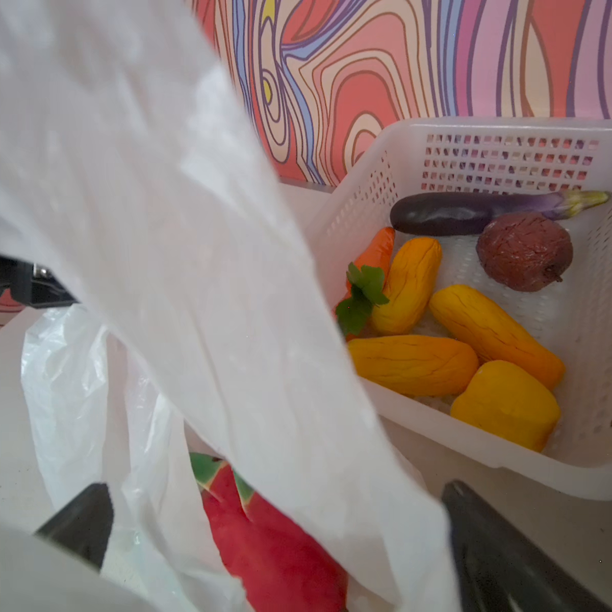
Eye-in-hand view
Q1. Suppose the picture is rotated 270 degrees clockwise. Is the white lattice basket @ (602, 317) then in the top or bottom half?
A1. Top.

Q2. If the eggplant @ (442, 213) were pushed a little toward the right edge of the frame, would it get farther from the centre?
A2. Yes.

